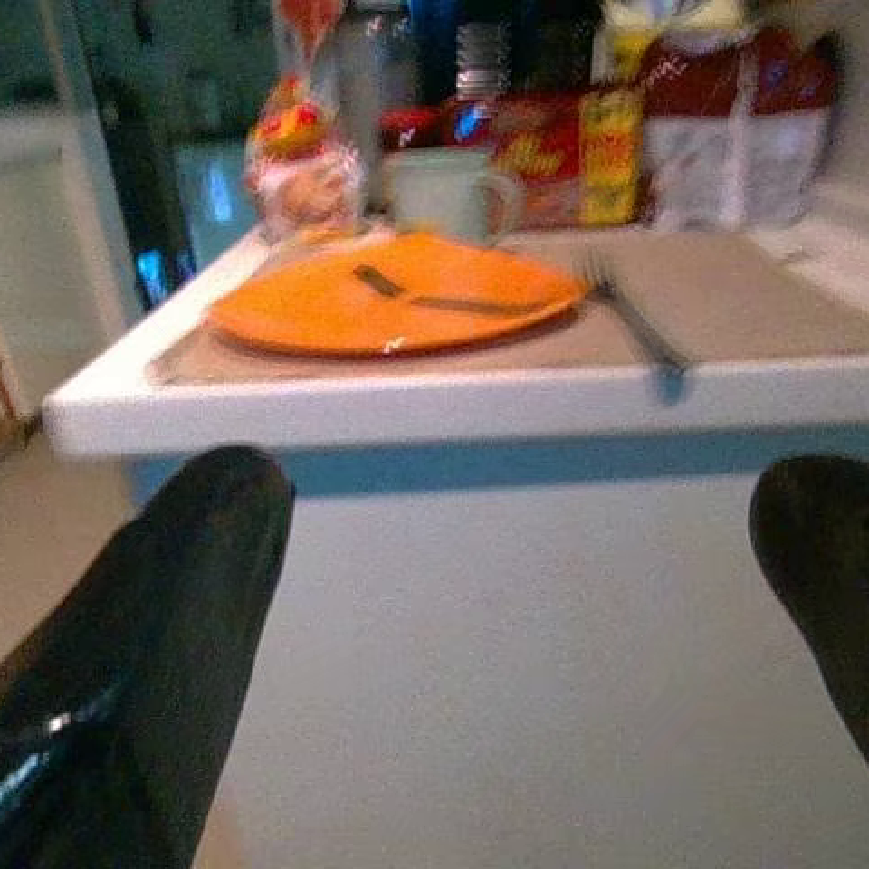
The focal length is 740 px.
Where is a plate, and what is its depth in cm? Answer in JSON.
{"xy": [310, 308], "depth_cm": 47.8}
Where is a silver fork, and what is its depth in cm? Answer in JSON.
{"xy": [600, 276], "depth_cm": 54.3}
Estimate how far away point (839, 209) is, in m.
0.650
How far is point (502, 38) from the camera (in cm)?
80.5
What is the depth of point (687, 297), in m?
0.488
